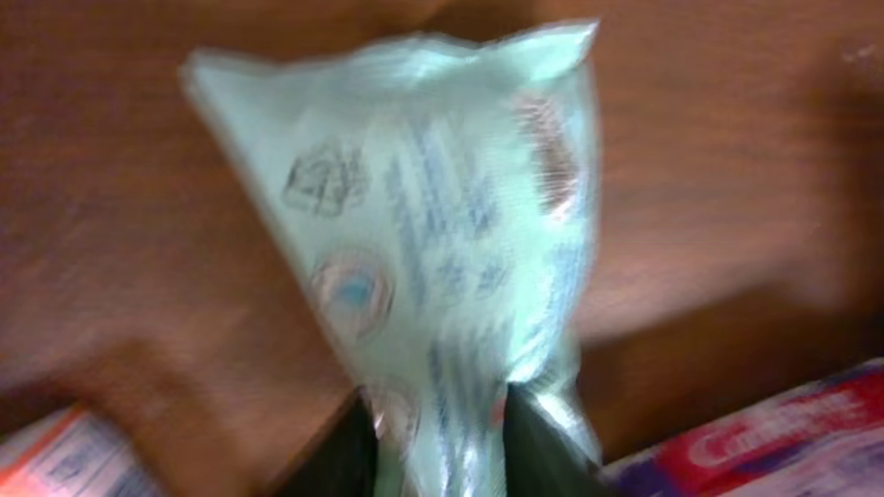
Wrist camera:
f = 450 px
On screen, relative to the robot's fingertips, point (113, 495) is lower.
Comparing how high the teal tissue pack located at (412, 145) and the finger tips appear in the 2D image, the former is higher.
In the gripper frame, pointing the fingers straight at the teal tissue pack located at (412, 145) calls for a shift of 0.5 cm left and 5.1 cm up.
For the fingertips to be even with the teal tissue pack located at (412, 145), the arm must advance 2.0 cm.
